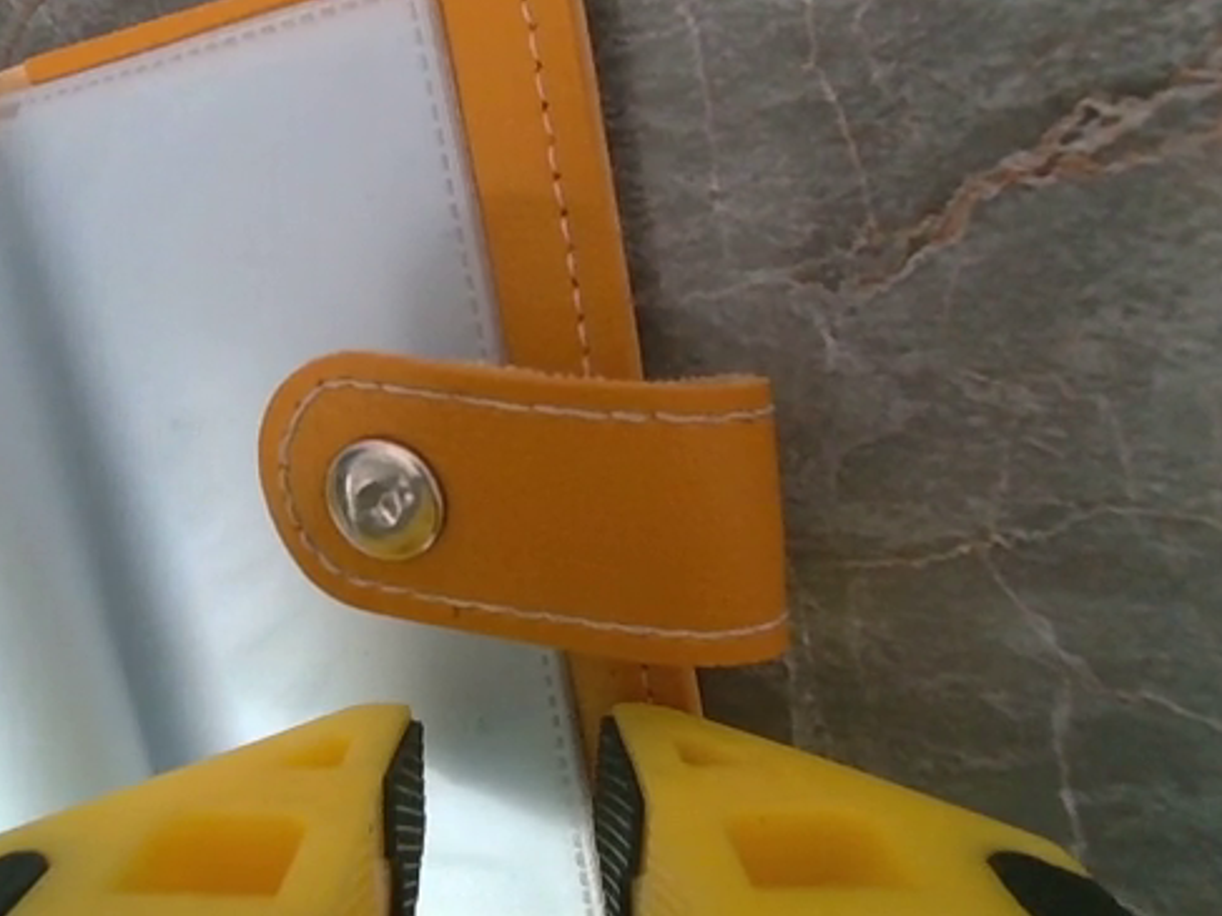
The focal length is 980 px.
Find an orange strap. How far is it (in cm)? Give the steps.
Pixel: (613, 528)
Endpoints: (268, 493), (779, 524)
Size in the image = sqrt((779 - 268)**2 + (524 - 493)**2) = 512 px
Real size ~ 3.9 cm
Distance from the camera = focal length * real size / size in the image = 980 * 3.9 / 512 = 7.5 cm
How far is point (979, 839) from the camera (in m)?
0.064
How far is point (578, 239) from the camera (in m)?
0.081
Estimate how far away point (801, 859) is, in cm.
7.1
